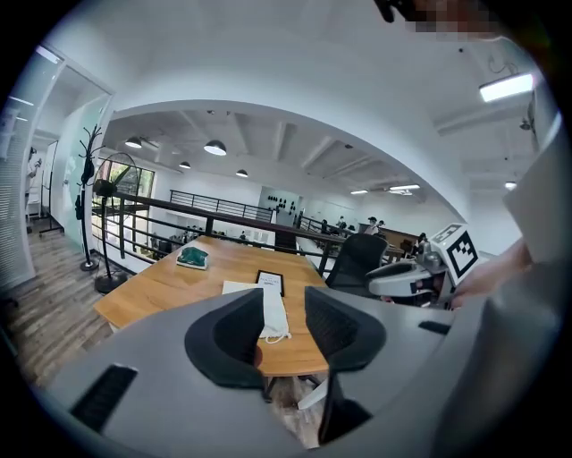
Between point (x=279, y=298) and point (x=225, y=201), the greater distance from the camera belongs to point (x=225, y=201).
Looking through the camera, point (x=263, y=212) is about 22.7 feet away.
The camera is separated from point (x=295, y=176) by 21.6 feet.
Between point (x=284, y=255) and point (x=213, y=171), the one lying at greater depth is point (x=213, y=171).
